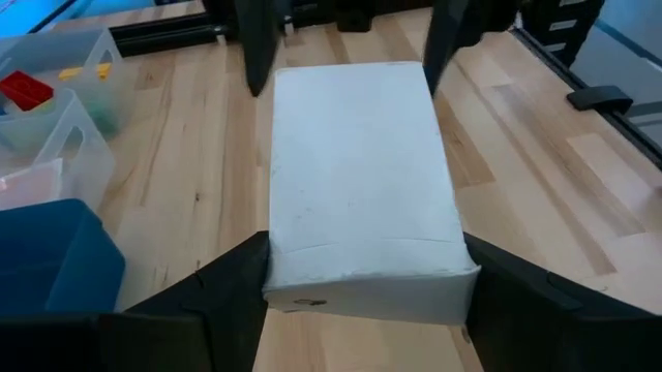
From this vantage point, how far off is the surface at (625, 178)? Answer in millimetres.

~295 millimetres

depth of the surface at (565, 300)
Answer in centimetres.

~6.3 centimetres

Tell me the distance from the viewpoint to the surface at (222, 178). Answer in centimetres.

~34.0 centimetres

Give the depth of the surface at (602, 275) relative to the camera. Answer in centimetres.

~24.2 centimetres

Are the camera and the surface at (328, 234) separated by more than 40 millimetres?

yes

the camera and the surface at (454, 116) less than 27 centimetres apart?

no

